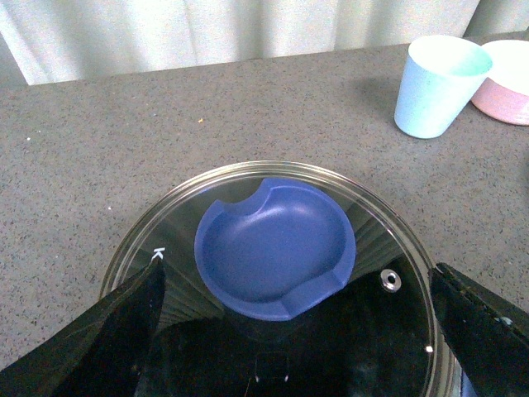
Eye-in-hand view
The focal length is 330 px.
Poking the cup so it moves away from the image's vertical centre line: right or left side? Answer: left
Suppose the image were accidentally flipped top-to-bottom. On which side of centre would the cup then be, left or right? Answer: right
In normalised coordinates running from -1 at the left edge to +1 at the right edge, is the pink bowl at (502, 98)'s horizontal coordinate positive or negative? Answer: positive
If the camera rolled a full turn around its lens axis, which side of the image would the pink bowl at (502, 98) be on, left or right? Answer: right
